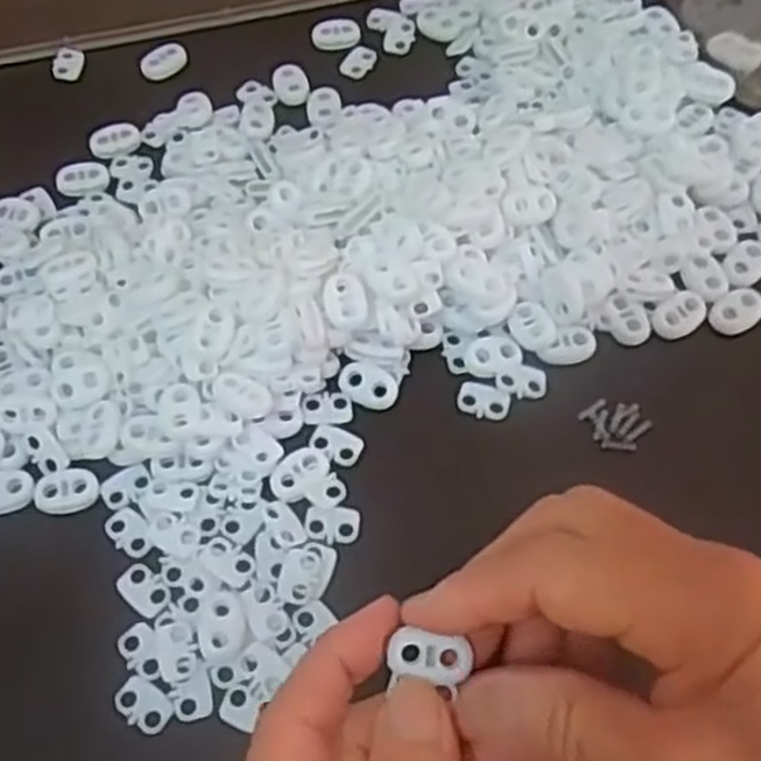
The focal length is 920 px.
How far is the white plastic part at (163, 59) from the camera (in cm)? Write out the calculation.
Opposite edges: (141, 73), (186, 51)
Actual size ≈ 2.3 cm
Apparent size = √((186 - 141)² + (73 - 51)²) = 50 px
Depth = focal length × actual size / apparent size = 920 × 2.3 / 50 = 42.3 cm
